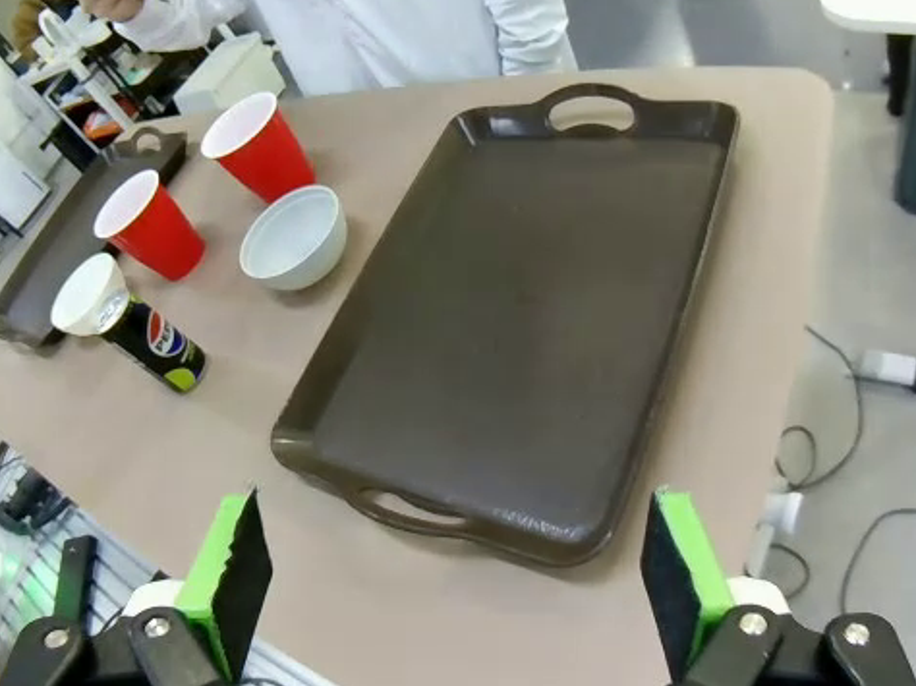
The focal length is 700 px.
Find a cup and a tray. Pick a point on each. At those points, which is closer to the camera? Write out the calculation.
Cup: pixel (254, 145), depth ≈ 68.5 cm
Tray: pixel (478, 393), depth ≈ 50.4 cm
Compare the depths: 50.4 < 68.5
Closer: tray
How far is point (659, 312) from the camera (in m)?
0.475
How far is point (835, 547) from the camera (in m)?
1.050
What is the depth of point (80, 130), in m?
3.177
